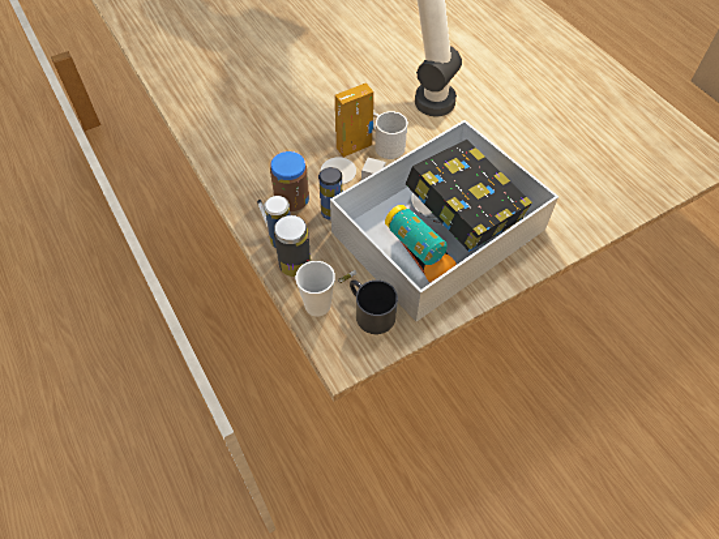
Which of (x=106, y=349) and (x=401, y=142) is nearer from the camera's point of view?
(x=401, y=142)

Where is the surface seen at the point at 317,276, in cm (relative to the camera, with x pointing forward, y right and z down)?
(138.4, -8.8, 1.4)

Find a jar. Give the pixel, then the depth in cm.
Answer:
[291, 244], 136.0 cm

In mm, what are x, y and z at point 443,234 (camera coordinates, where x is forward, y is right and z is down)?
(1526, 194, -82)

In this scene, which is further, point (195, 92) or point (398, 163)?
point (195, 92)

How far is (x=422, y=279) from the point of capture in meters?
1.46

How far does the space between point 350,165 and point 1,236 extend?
1.41m

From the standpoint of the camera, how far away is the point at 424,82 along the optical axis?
1.67m

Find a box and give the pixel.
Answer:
[354, 119]

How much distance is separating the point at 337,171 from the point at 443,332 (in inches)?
16.54

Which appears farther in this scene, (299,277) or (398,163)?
(398,163)

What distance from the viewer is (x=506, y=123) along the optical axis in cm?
173.0

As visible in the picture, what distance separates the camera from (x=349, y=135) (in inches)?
63.20

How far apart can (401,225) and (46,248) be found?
148.4 cm

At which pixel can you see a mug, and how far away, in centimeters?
[390, 142], 160.9 centimeters

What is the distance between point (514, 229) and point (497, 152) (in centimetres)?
22.3

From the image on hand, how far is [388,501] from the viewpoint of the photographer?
5.992 ft

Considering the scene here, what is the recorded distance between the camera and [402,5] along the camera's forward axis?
2.01 m

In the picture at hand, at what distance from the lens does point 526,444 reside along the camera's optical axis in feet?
6.29

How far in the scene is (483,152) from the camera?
1.57 m
